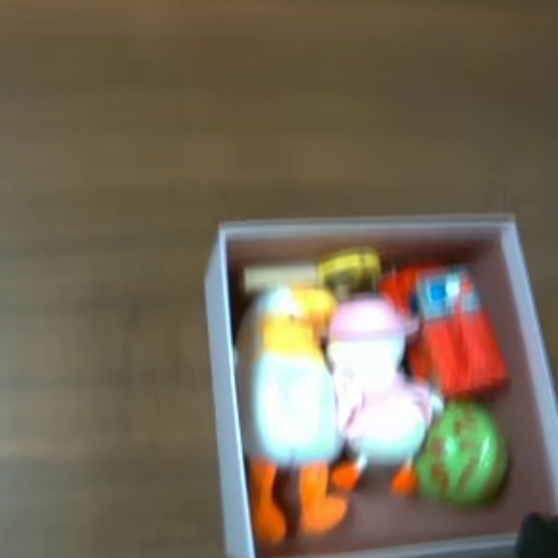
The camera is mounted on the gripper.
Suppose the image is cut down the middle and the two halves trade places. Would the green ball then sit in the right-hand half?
no
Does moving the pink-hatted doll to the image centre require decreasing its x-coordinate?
yes
